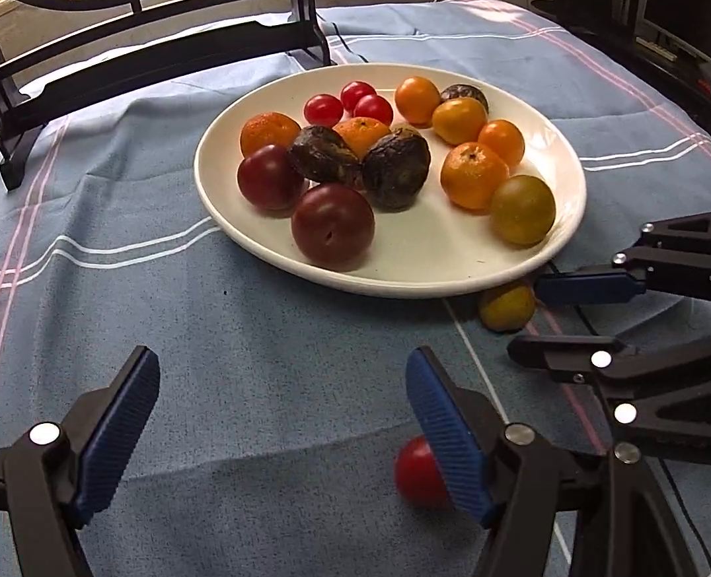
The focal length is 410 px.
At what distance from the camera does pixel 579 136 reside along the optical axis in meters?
0.323

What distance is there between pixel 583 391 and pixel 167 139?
360mm

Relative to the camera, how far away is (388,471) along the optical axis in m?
0.156

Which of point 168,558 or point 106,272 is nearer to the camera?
point 168,558

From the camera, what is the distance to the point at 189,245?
9.01 inches

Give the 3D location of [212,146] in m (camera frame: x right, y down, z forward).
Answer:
(-0.093, -0.094, 0.245)

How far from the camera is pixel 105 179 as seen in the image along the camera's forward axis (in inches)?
10.37

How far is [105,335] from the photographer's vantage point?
18.7 centimetres

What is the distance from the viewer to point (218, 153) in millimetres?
247

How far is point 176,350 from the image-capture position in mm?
185

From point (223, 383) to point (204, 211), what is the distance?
126mm

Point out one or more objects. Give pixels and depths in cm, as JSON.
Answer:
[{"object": "red tomato", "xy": [413, 469], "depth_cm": 13.6}]

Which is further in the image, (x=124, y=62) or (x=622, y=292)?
(x=124, y=62)

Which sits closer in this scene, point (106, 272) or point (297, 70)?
point (106, 272)

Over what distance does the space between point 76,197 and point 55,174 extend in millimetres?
82

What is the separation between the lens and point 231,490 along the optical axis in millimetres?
145

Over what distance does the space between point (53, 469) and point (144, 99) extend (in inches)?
15.92

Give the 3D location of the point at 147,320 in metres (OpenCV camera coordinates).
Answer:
(-0.109, 0.019, 0.194)
